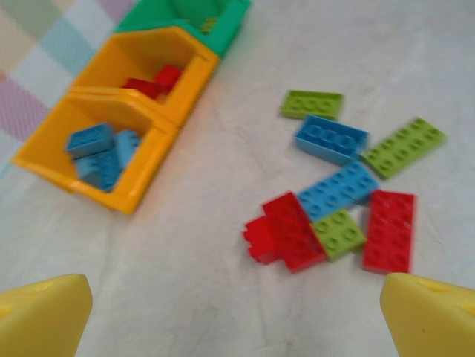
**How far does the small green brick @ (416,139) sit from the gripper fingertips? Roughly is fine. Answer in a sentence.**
The small green brick @ (416,139) is located 0.24 m from the end effector's fingertips.

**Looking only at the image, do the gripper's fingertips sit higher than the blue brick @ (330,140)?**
No.

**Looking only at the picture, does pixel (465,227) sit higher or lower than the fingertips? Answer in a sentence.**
In the picture, pixel (465,227) appears higher than the fingertips.

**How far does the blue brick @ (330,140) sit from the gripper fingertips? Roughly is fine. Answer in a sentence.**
The blue brick @ (330,140) is located 0.23 m from the end effector's fingertips.

